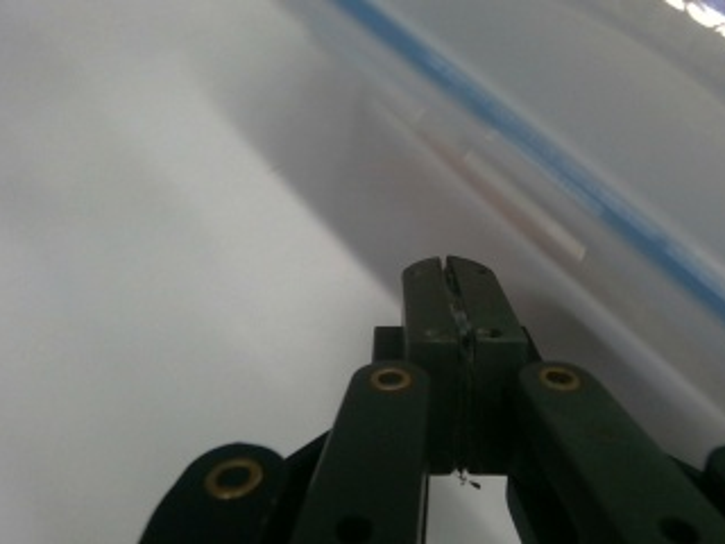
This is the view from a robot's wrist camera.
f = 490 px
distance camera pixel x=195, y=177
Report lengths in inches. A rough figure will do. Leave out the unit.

6

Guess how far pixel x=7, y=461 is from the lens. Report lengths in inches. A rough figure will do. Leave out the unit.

5

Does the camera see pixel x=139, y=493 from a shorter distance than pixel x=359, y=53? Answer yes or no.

Yes

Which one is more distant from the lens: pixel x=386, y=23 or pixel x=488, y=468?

pixel x=386, y=23

